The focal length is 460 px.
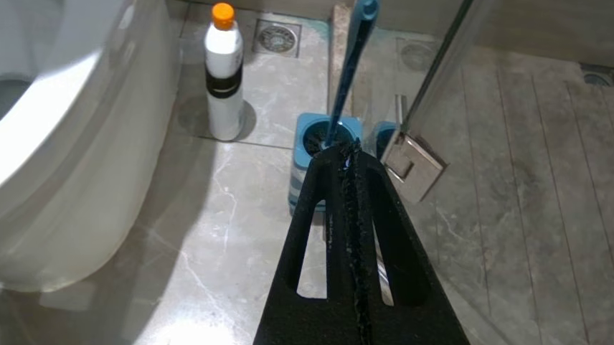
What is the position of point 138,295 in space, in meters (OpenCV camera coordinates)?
(-0.265, 0.192, 0.705)

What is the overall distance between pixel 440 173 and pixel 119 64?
380 mm

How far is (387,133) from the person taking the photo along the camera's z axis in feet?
1.908

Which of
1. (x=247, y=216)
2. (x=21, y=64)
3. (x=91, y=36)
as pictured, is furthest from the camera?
(x=247, y=216)

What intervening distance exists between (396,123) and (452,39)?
0.146 m

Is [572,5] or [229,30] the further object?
[229,30]

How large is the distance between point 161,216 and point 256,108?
29.1 cm

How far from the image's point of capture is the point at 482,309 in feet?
2.346

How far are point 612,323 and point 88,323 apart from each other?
2.684 feet

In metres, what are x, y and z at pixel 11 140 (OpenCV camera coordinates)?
(-0.252, -0.027, 0.384)

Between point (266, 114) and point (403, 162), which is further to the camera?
point (266, 114)

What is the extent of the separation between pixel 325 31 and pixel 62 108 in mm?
759

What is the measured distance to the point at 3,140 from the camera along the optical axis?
38.2 cm

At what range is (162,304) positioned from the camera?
70.5 cm

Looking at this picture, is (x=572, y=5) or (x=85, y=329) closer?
(x=572, y=5)

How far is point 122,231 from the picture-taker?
0.724 metres

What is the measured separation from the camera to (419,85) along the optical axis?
0.517m

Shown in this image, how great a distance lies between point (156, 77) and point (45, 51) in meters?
0.211

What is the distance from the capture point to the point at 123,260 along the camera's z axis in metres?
0.728

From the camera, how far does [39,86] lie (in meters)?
0.415

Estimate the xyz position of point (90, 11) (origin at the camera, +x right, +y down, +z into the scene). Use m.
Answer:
(-0.221, -0.165, 0.467)

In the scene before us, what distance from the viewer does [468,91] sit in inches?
18.17

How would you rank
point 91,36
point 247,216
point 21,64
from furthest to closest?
point 247,216
point 21,64
point 91,36
